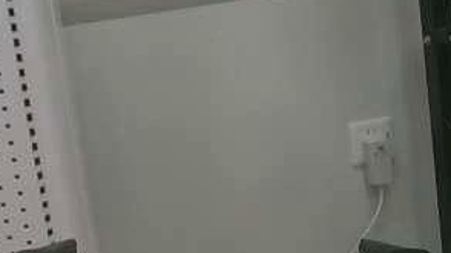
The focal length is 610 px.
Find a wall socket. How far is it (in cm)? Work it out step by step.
Location: (367, 131)
Edges: (351, 143), (392, 140)
Apparent size = √((392 − 351)² + (143 − 140)²) = 41 px
Actual size ≈ 7.9 cm
Distance from the camera = focal length × actual size / apparent size = 610 × 7.9 / 41 = 117.5 cm
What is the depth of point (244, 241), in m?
1.148
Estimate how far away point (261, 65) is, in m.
1.111
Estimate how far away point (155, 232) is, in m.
1.127
